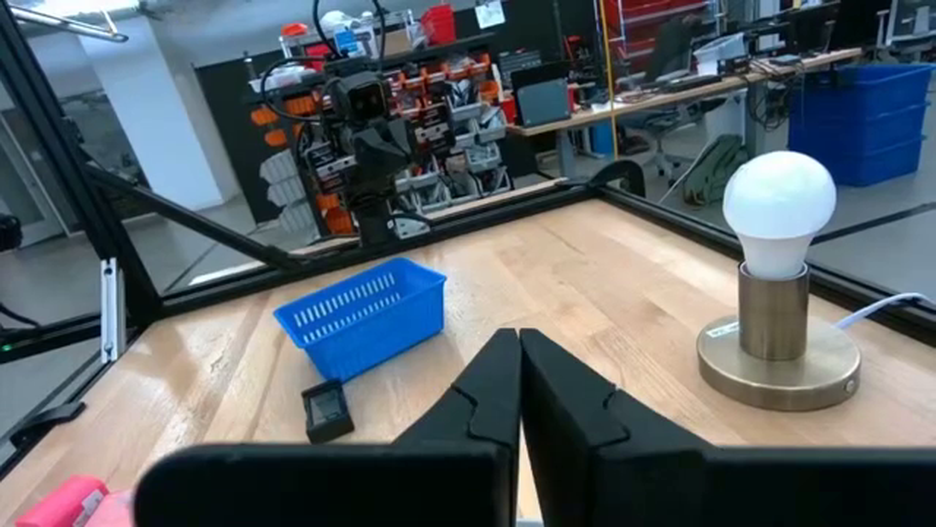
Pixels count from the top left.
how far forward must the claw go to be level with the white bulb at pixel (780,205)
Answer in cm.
Approximately 17.0 centimetres.
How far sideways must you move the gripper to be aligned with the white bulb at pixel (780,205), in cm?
That's 16.8 centimetres right.
